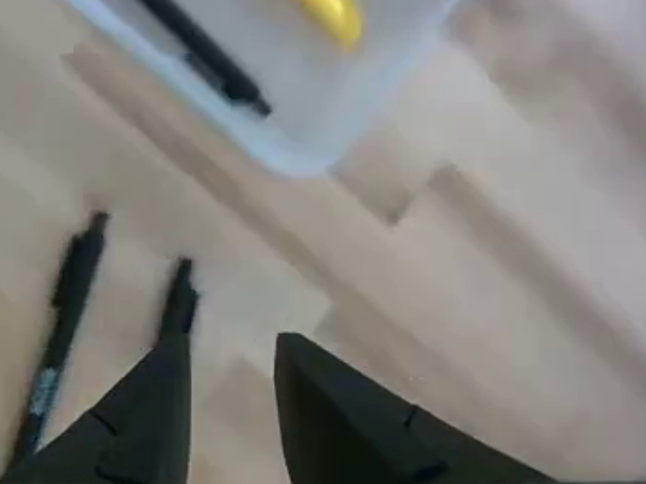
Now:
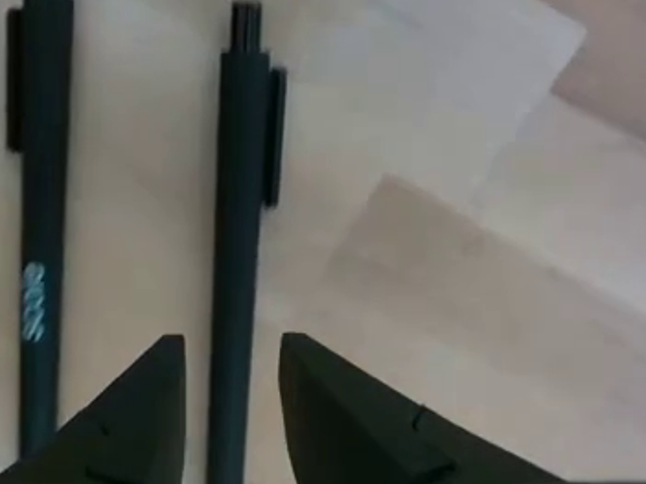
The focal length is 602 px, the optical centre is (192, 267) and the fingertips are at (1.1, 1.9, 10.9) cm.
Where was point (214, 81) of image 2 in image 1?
[165, 291]
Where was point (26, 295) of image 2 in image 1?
[38, 387]
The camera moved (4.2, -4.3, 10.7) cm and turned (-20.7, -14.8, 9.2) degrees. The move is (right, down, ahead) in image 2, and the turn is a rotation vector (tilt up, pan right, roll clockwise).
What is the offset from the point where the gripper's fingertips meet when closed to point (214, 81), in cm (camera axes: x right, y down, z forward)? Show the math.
In image 1: (165, 291)
Lens distortion: small
Without the rotation = (165, 291) rotated by (20.7, 14.8, -9.2) degrees = (312, 55)
Parallax in x = 312 - 214 = 98 px
Pixels from centre = 312 - 192 = 120 px
Depth = (focal length · move right - pixels from centre · move ahead) / parallax = (602 · 4.2 - 120 · 10.7) / 98 = (2528.4 - 1284) / 98 = 1244.4 / 98 = 12.7 cm
Right of the camera = (x - centre x) · depth / focal length = (214 - 192) · 12.7 / 602 = 0.5 cm
Down from the camera = (y - centre y) · depth / focal length = (81 - 267) · 12.7 / 602 = -3.9 cm
From the fingertips = (right, down, depth) - fingertips = (0.5, -3.9, 12.7) - (1.1, 1.9, 10.9) = (-0.6, -5.8, 1.8) cm
Would the fingertips close on that exact spot? no
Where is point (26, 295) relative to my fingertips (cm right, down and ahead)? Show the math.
In image 1: (38, 387)
Lens distortion: small
Without the rotation = (38, 387) rotated by (20.7, 14.8, -9.2) degrees = (201, 176)
Parallax in x = 201 - 26 = 175 px
Pixels from centre = 201 - 192 = 9 px
Depth = (focal length · move right - pixels from centre · move ahead) / parallax = (602 · 4.2 - 9 · 10.7) / 175 = (2528.4 - 96.3) / 175 = 2432.1 / 175 = 13.9 cm
Right of the camera = (x - centre x) · depth / focal length = (26 - 192) · 13.9 / 602 = -3.8 cm
Down from the camera = (y - centre y) · depth / focal length = (295 - 267) · 13.9 / 602 = 0.6 cm
From the fingertips = (right, down, depth) - fingertips = (-3.8, 0.6, 13.9) - (1.1, 1.9, 10.9) = (-4.9, -1.3, 3.0) cm
Would the fingertips close on that exact spot? no
